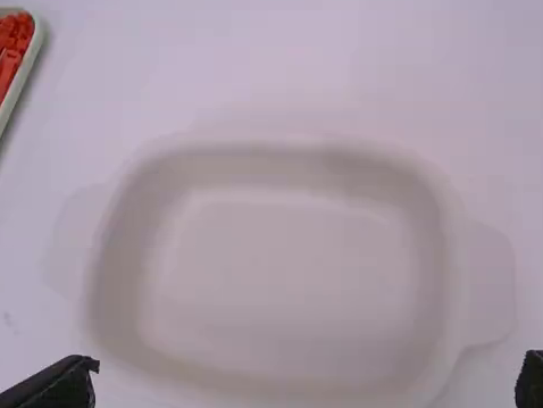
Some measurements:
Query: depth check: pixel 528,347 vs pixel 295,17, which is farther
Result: pixel 295,17
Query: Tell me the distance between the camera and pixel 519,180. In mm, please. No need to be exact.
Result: 256 mm
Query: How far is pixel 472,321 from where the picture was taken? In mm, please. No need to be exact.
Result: 194 mm
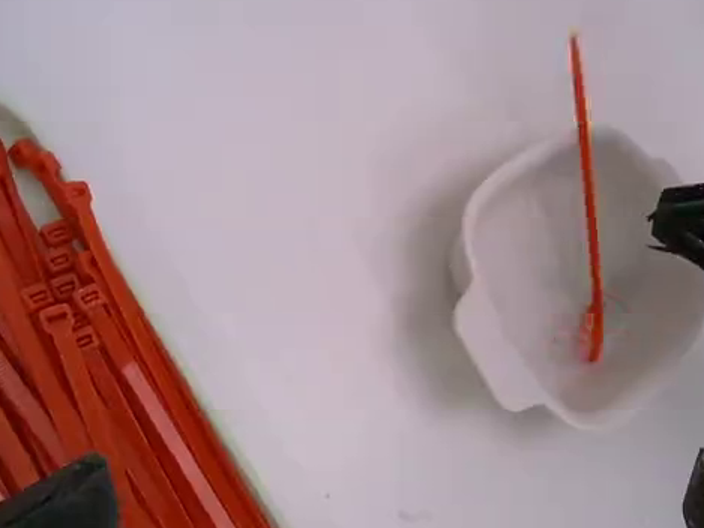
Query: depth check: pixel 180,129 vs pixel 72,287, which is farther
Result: pixel 180,129
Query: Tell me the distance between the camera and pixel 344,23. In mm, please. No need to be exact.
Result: 339 mm
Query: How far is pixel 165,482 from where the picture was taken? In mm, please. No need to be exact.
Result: 212 mm
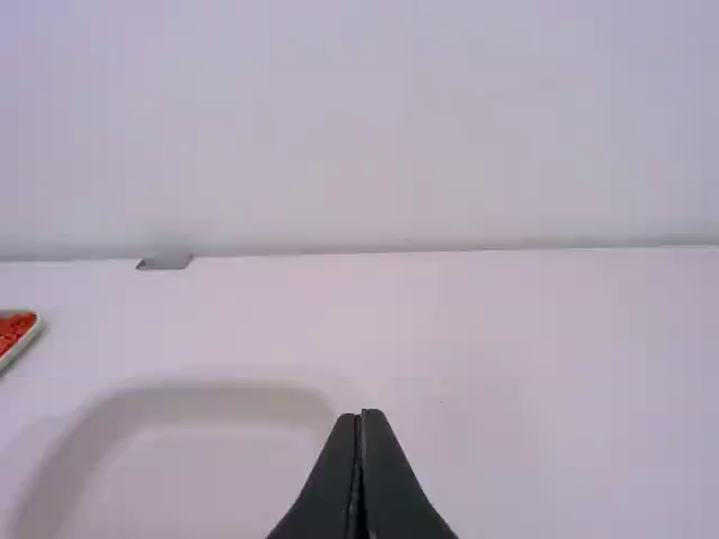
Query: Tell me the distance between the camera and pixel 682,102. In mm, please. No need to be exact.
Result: 518 mm
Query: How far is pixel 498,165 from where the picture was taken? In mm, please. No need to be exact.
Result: 551 mm
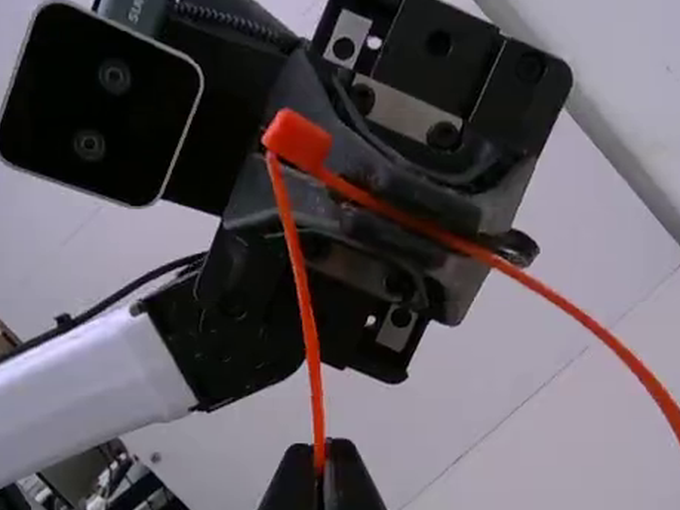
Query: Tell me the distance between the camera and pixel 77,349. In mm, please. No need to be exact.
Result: 255 mm
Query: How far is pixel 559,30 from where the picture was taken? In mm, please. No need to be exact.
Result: 729 mm
